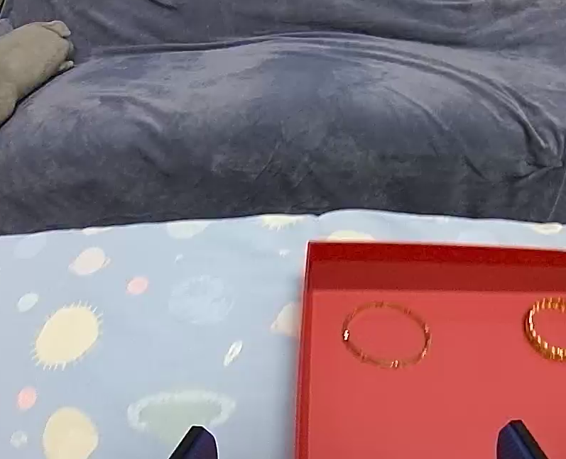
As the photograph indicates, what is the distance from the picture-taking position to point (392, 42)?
0.963 m

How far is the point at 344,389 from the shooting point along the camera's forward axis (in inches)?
10.29

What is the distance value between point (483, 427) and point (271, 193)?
63.0cm

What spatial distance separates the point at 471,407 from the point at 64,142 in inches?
32.66

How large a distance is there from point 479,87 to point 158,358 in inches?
30.28

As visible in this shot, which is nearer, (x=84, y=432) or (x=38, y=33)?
(x=84, y=432)

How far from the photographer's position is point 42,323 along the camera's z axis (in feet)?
1.073

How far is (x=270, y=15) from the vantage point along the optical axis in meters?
1.027

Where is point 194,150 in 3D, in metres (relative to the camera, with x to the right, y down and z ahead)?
(-0.160, -0.145, 0.773)

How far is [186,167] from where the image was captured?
0.785m

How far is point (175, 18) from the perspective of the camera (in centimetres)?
108.5

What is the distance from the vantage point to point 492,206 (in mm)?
822

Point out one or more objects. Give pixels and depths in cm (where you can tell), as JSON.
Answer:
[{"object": "blue-grey cover", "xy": [353, 60], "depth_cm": 85.6}, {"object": "grey plush toy", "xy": [1, 79]}, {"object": "beaded gold bracelet", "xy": [560, 331]}, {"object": "pale blue cloth", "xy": [68, 360], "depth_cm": 29.6}, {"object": "thin gold bangle", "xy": [387, 337]}]

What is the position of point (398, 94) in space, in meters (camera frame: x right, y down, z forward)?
(0.203, -0.255, 0.762)

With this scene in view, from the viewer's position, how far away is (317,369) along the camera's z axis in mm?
275

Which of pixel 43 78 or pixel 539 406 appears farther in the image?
pixel 43 78

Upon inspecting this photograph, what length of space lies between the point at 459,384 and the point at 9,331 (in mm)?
366
